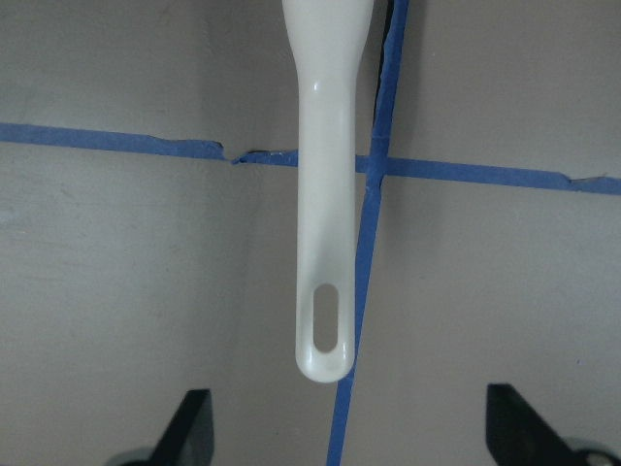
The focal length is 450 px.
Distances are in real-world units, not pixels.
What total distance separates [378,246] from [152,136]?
13.8 cm

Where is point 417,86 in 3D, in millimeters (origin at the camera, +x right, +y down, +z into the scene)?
(55, -76, 232)

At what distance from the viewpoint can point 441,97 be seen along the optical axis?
0.767 feet

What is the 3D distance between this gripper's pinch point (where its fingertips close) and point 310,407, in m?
0.150

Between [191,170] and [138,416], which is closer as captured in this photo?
[191,170]

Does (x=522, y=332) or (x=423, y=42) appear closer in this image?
(x=423, y=42)

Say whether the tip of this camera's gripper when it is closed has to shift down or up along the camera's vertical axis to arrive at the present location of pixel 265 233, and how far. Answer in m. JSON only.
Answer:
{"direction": "up", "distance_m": 0.059}

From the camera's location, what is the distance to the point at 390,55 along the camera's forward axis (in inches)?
8.90

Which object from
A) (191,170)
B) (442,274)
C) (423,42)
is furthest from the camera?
(442,274)

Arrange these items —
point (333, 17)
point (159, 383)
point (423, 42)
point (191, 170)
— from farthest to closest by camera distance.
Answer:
point (159, 383) > point (191, 170) > point (423, 42) > point (333, 17)

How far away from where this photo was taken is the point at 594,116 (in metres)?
0.238

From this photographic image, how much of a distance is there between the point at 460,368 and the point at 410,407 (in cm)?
4.3

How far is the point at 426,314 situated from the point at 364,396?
0.071 m

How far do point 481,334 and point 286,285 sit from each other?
12.6 centimetres

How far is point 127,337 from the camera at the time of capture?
0.916 ft

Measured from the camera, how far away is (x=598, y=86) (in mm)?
233

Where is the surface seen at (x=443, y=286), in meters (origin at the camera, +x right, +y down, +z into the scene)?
(0.079, 0.031, 0.270)

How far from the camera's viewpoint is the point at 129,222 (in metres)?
0.254

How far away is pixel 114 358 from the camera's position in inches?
11.20

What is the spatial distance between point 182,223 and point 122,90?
7.6cm

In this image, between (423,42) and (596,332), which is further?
(596,332)

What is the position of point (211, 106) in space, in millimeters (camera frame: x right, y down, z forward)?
(-52, -67, 234)

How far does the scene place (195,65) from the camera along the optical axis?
22.7cm

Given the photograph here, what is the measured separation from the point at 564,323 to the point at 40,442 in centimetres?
35.4

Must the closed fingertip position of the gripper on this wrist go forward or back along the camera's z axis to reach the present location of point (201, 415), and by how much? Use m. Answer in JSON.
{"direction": "back", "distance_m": 0.028}

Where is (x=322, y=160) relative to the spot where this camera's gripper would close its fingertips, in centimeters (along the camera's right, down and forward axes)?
(-0.8, -8.6, 1.1)

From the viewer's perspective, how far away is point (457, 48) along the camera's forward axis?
22.6cm
